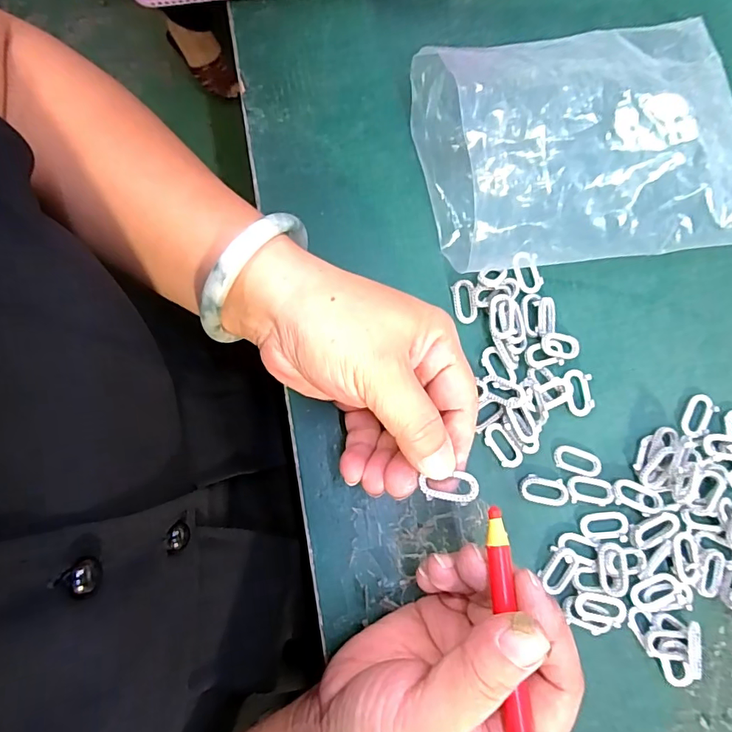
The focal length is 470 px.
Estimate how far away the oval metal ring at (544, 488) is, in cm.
24.8
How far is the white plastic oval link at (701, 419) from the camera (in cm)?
25.7
